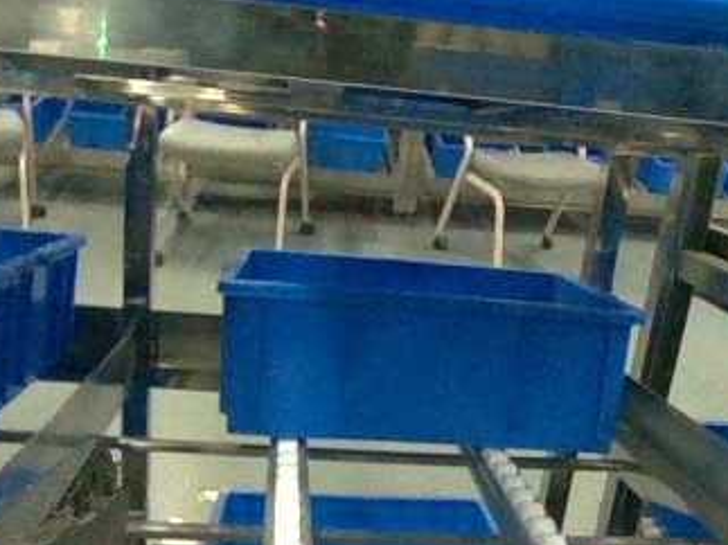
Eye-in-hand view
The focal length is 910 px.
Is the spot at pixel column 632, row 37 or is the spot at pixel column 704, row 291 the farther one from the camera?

The spot at pixel column 704, row 291

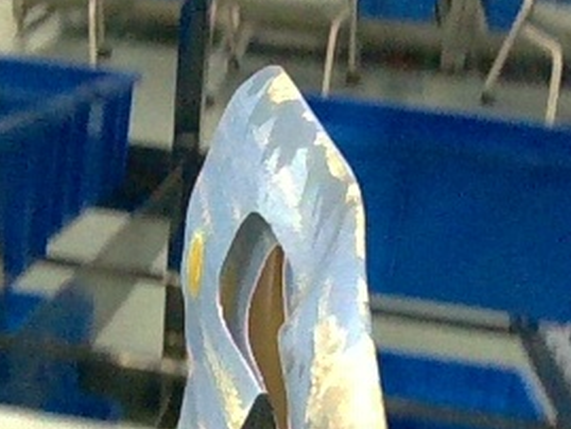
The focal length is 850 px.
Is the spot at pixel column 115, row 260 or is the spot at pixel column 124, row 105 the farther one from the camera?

The spot at pixel column 124, row 105

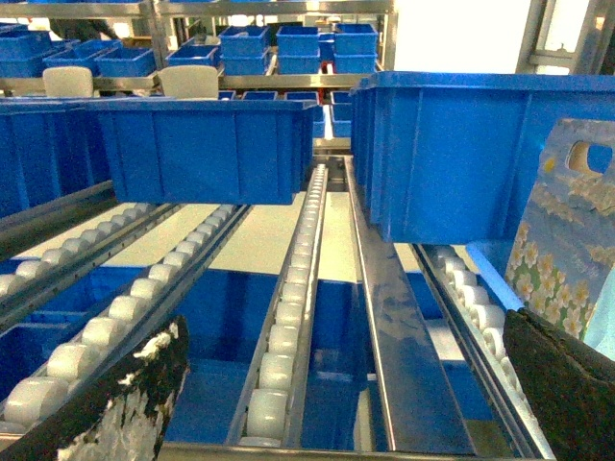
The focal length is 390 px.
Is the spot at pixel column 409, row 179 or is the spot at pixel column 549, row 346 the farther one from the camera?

The spot at pixel column 409, row 179

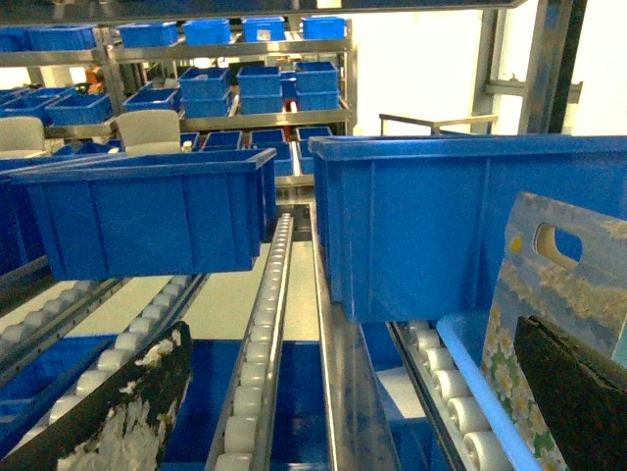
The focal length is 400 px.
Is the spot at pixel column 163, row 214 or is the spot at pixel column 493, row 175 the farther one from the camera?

The spot at pixel column 163, row 214

